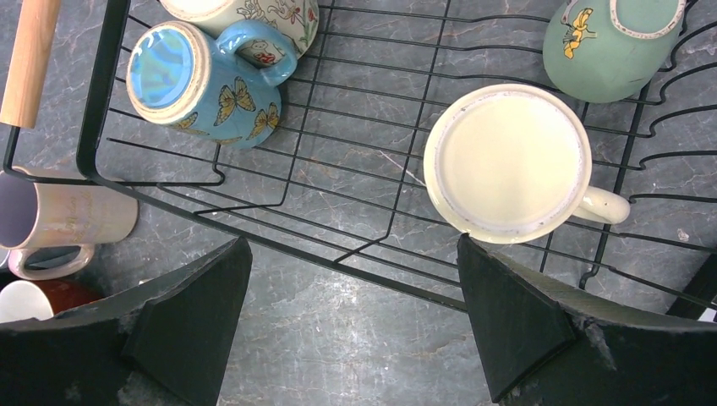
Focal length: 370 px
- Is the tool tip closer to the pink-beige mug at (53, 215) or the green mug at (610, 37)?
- The green mug.
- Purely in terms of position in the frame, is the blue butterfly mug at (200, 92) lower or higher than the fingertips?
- Higher.
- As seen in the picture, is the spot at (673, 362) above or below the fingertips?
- Below.
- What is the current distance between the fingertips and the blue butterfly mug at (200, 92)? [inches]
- 7.9 inches.
